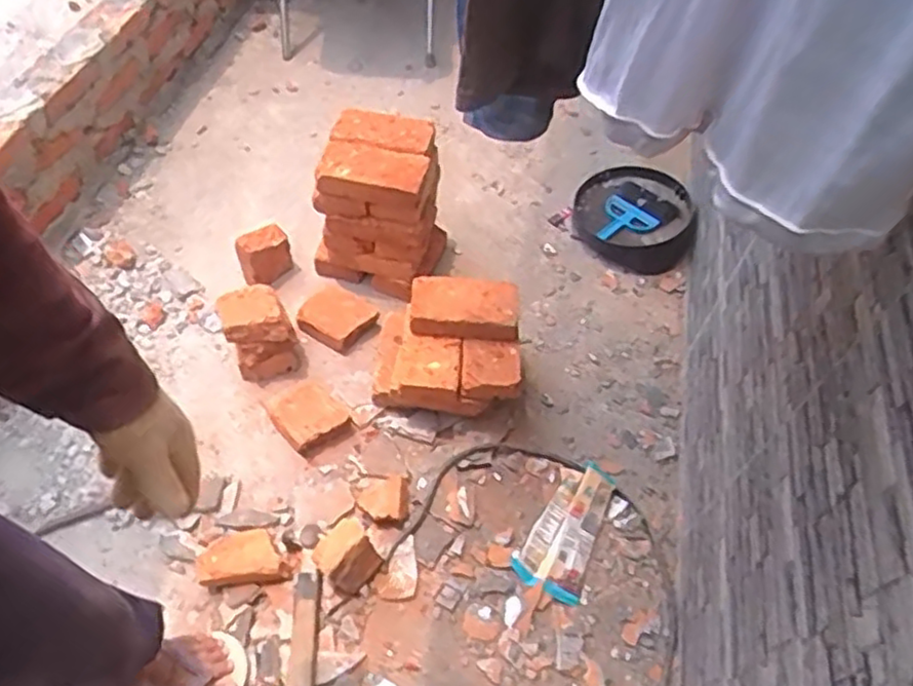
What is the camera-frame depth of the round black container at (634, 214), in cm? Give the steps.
Edge pixels: (571, 218), (697, 218)
Real span parallel to the image plane ≈ 29.0 cm
Span in the image = 697 − 571 = 126 px
Focal length ≈ 710 px
Distance from the camera = focal length × real span / span in the image = 710 × 29.0 / 126 = 163.4 cm
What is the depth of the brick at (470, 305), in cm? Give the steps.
Edge pixels: (409, 304), (518, 311)
Real span parallel to the image plane ≈ 20.0 cm
Span in the image = √((518 − 409)² + (311 − 304)²) = 109 px
Distance from the camera = focal length × real span / span in the image = 710 × 20.0 / 109 = 130.3 cm
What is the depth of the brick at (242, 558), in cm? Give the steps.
Edge pixels: (195, 573), (289, 566)
Real span parallel to the image plane ≈ 15.0 cm
Span in the image = √((289 − 195)² + (573 − 566)²) = 94 px
Distance from the camera = focal length × real span / span in the image = 710 × 15.0 / 94 = 113.3 cm
